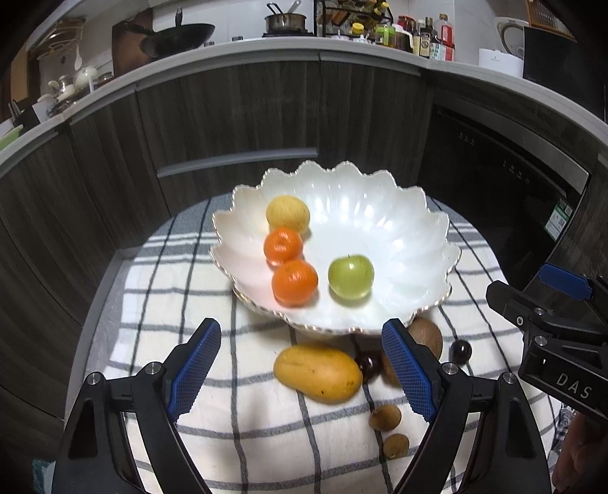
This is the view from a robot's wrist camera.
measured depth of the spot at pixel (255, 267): 267mm.
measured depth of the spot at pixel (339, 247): 312mm.
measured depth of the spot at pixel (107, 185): 652mm.
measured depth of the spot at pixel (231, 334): 223mm.
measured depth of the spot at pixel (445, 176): 631mm.
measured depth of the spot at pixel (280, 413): 169mm.
